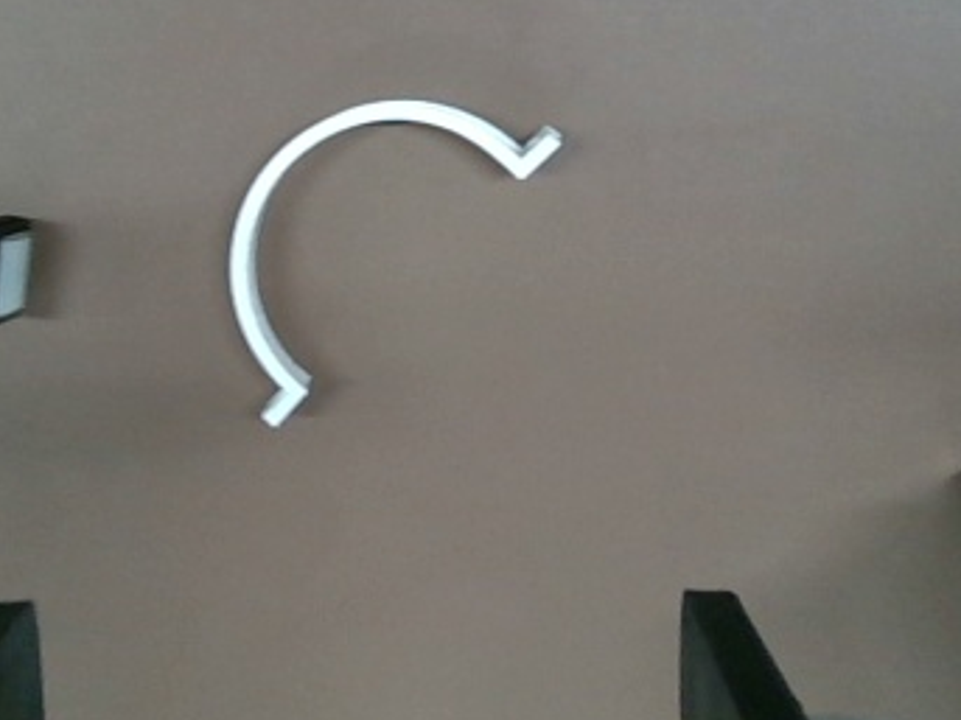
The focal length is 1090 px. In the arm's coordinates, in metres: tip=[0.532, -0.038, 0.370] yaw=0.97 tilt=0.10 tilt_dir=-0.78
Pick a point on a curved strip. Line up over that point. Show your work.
Curved strip: at (522, 161)
Where the gripper would land: (426, 193)
Offset right in the image ≈ 0.045 m
Offset up in the image ≈ 0.019 m
Image right, in the arm's axes = (cos(yaw), sin(yaw)) = (cos(0.97), sin(0.97)) = (0.565, 0.825)
Image up, in the arm's axes = (-sin(yaw), cos(yaw)) = (-0.825, 0.565)
Move = offset right * image right + offset up * image up = 0.045 * (0.565, 0.825) + 0.019 * (-0.825, 0.565) = (0.010, 0.048) m
New position = tip + move = (0.532, -0.038) + (0.010, 0.048) = (0.542, 0.010) m
Distance to move = sqrt(0.010^2 + 0.048^2) = 0.049 m
Lined up before the move (within 0.02 m)? 0.049 >= 0.02, so no
